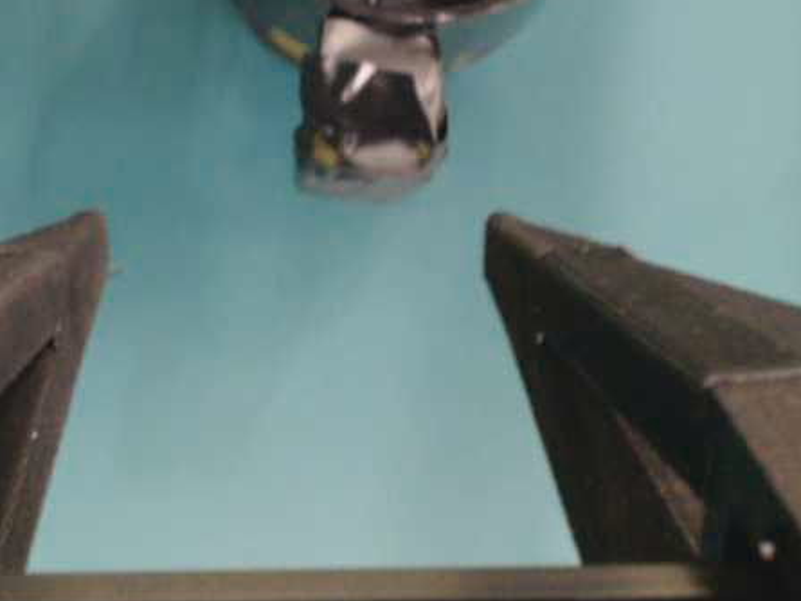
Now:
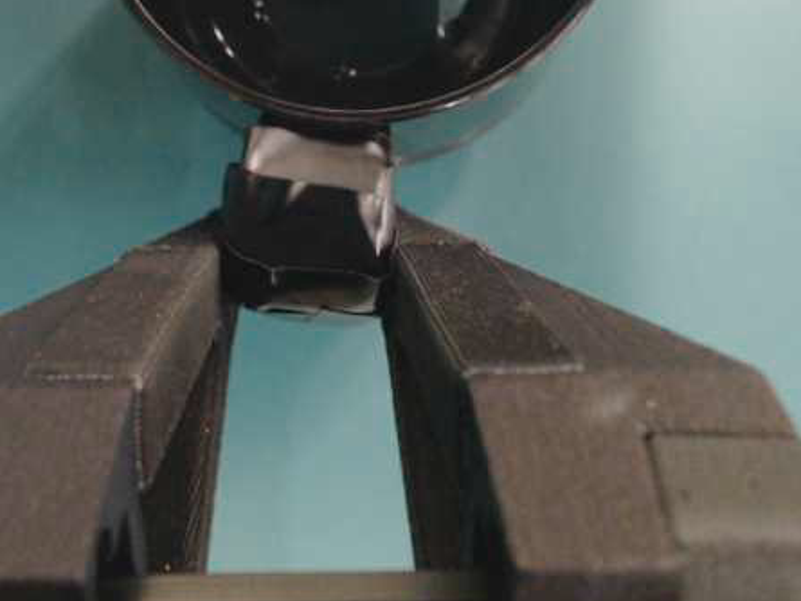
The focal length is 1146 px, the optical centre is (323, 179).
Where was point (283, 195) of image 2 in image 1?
moved
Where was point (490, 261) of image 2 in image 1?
on the gripper
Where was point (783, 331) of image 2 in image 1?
out of view
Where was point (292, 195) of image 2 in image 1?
moved
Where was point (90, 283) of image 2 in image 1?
on the gripper
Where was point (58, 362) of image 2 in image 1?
on the gripper
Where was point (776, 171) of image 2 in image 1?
out of view
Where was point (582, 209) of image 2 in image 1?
out of view
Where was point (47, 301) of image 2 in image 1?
on the gripper
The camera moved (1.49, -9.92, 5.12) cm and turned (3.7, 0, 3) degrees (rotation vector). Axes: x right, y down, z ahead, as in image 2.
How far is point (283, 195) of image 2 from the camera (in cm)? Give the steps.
In image 1: it moved, so can't triangulate
Estimated depth ≈ 12.9 cm
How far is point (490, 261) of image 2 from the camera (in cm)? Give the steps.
In image 1: it moves with the camera, so can't triangulate
Estimated depth ≈ 13.3 cm
